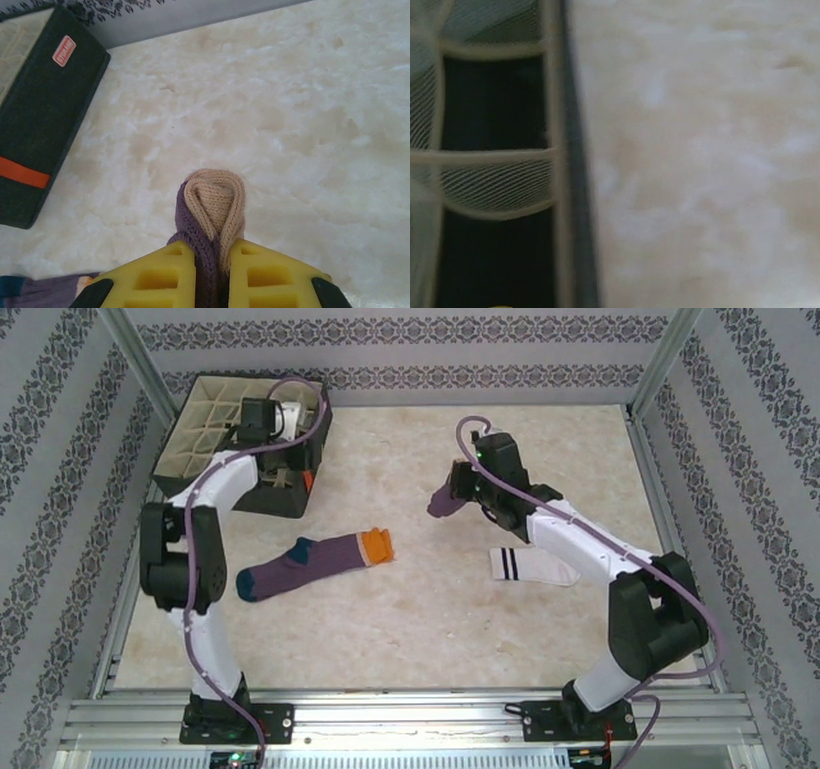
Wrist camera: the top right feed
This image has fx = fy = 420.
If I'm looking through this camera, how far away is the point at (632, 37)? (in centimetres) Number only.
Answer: 25.8
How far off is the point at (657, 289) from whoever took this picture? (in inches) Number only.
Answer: 8.1
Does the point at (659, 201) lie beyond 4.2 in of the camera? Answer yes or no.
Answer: Yes
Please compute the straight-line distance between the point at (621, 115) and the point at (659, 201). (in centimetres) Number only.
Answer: 5.3
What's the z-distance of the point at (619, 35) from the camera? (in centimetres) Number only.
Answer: 25.6
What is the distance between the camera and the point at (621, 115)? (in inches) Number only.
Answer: 9.4
